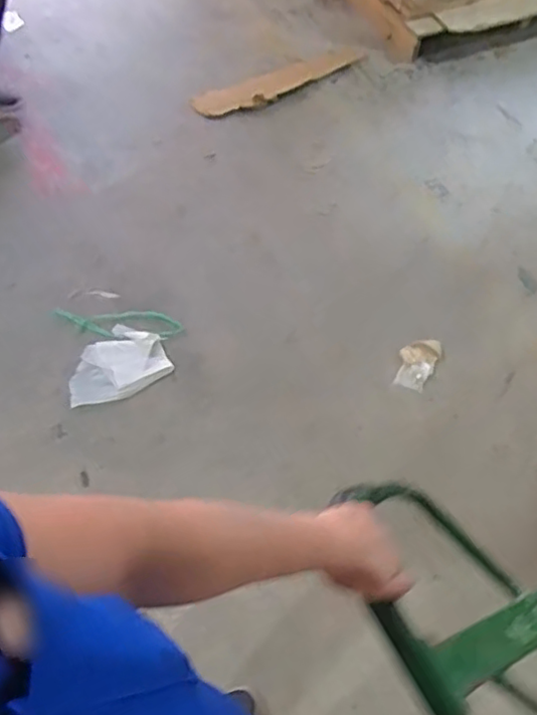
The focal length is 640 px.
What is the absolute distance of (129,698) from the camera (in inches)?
9.40

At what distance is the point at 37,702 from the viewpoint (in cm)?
21.1

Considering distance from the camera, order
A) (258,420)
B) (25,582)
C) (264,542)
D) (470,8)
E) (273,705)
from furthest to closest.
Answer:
(470,8), (258,420), (273,705), (264,542), (25,582)

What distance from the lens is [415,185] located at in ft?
6.955

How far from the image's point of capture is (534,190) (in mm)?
2129

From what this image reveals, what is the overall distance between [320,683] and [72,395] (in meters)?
0.865

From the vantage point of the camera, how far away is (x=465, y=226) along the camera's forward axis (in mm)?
2018

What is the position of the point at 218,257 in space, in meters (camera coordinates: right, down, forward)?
(-0.147, -0.283, 1.909)

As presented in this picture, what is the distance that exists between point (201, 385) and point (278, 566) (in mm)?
1157

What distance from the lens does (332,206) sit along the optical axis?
2.065 meters

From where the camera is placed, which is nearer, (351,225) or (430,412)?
(430,412)

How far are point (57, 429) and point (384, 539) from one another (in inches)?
41.82

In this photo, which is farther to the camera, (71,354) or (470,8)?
(470,8)

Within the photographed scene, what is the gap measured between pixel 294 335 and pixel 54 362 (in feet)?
2.040

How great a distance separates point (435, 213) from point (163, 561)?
6.044 feet

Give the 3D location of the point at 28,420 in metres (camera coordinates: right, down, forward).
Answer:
(-0.567, 0.151, 1.490)

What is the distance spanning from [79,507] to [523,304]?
171.6cm

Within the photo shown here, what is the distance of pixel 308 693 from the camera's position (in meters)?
1.259

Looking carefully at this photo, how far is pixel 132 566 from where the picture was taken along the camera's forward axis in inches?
15.21

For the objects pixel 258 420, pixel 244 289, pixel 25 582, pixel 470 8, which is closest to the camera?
pixel 25 582

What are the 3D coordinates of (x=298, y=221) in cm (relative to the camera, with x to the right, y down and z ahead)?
(8.7, -40.6, 202.3)

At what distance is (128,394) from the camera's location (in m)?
1.598

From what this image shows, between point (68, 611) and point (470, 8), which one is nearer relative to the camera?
point (68, 611)
